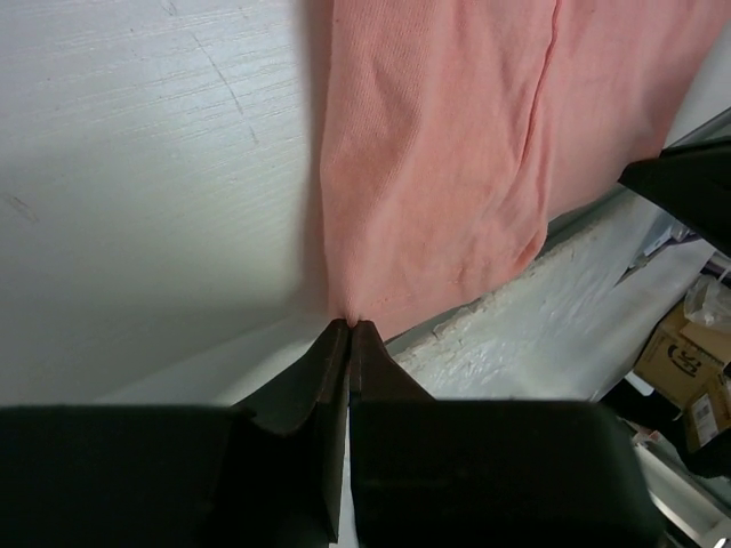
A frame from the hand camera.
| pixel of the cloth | 446,171 |
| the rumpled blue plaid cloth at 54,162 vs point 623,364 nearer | Not found |
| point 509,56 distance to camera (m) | 0.129 |
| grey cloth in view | No |
